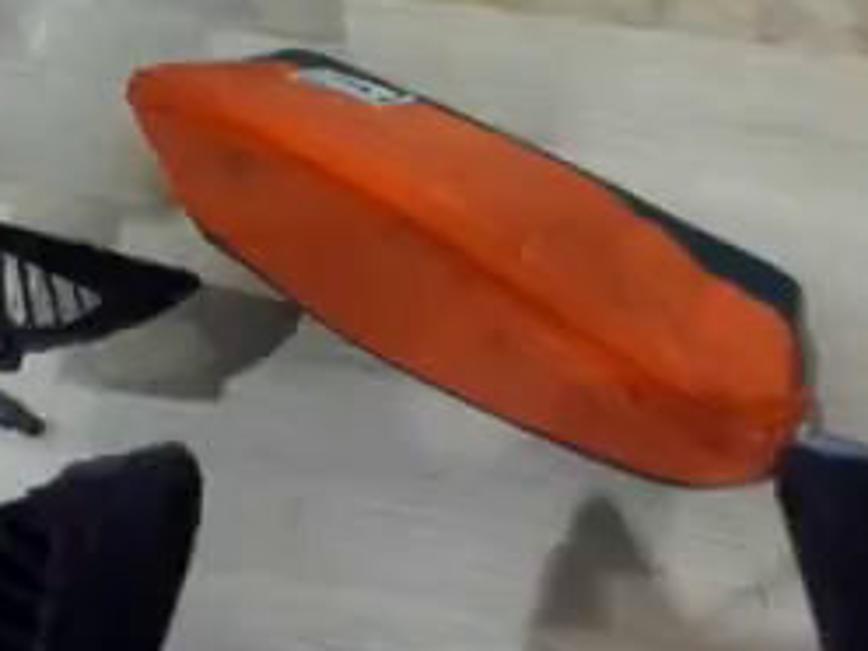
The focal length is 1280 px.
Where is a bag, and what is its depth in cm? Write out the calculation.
Position in the image: (467, 260)
Opposite edges: (127, 93), (801, 420)
Apparent size = √((801 - 127)² + (420 - 93)²) = 749 px
Actual size ≈ 22.4 cm
Distance from the camera = focal length · actual size / apparent size = 1280 · 22.4 / 749 = 38.3 cm
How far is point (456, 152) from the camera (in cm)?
37.3
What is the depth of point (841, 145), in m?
0.42
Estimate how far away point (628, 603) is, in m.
0.42
